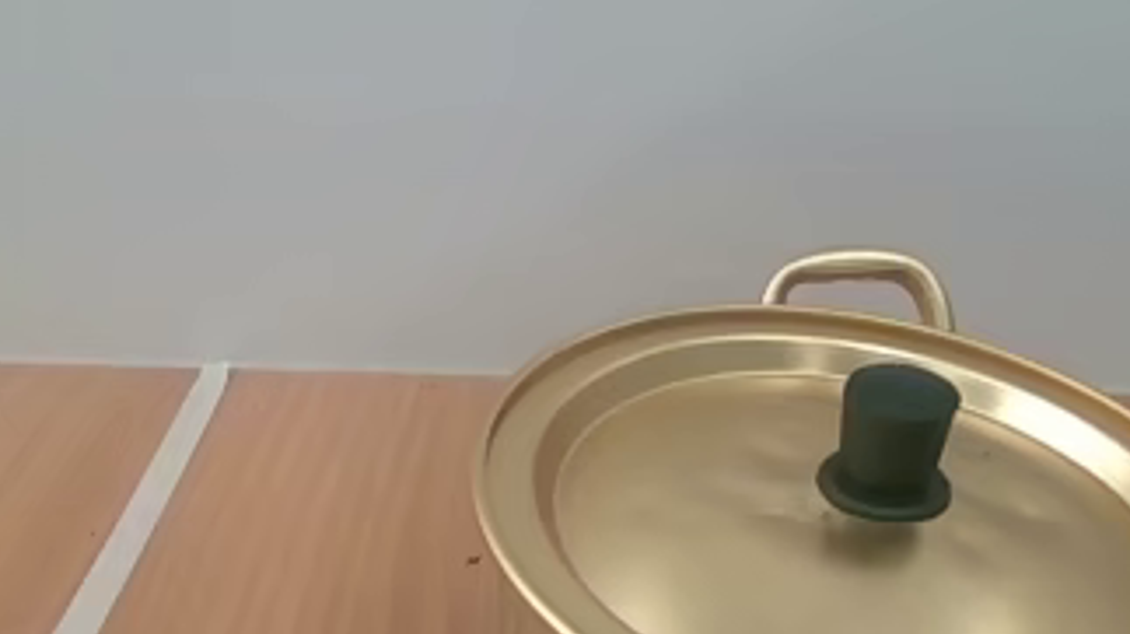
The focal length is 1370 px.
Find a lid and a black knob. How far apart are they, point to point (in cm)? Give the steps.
Lid: at (858, 544), depth ~ 27.5 cm
Black knob: at (897, 411), depth ~ 27.1 cm
Offset across the image ~ 2.8 cm
Depth offset = 27.5 - 27.1 = 0.4 cm
Straight-line distance = sqrt(offset across the image**2 + depth offset**2) = sqrt(2.8**2 + 0.4**2) = 2.8 cm
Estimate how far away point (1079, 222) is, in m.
0.461
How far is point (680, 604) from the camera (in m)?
0.260
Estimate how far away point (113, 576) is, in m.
0.389
